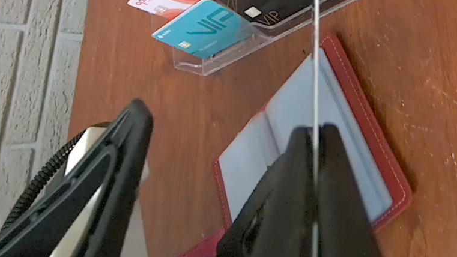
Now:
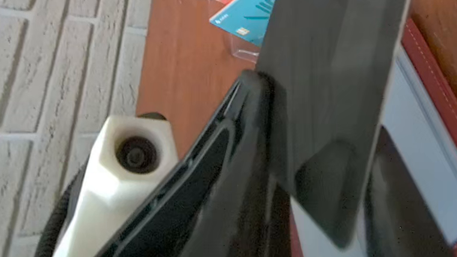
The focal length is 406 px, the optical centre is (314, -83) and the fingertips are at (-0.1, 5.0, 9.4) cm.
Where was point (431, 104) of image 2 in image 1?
[350, 112]
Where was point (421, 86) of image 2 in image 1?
[342, 97]
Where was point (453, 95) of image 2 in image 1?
[368, 105]
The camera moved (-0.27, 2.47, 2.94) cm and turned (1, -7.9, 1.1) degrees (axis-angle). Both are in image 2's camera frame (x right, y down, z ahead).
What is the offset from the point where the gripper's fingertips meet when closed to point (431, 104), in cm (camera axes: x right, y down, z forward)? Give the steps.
Match in image 1: (350, 112)
Lens distortion: small, but non-square pixels can throw off triangulation
Depth ~ 20.8 cm
Right of the camera ~ 6.0 cm
Down from the camera ~ 9.0 cm
Offset = (right, down, depth) - fingertips = (6.0, 9.0, 20.8) - (-0.1, 5.0, 9.4) = (6.1, 4.0, 11.4) cm
Would the fingertips close on that exact spot? no
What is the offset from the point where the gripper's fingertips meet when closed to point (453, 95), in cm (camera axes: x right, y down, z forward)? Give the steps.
Match in image 1: (368, 105)
Lens distortion: small, but non-square pixels can throw off triangulation
Depth ~ 20.2 cm
Right of the camera ~ 7.0 cm
Down from the camera ~ 8.3 cm
Offset = (right, down, depth) - fingertips = (7.0, 8.3, 20.2) - (-0.1, 5.0, 9.4) = (7.1, 3.3, 10.8) cm
Would the fingertips close on that exact spot? no
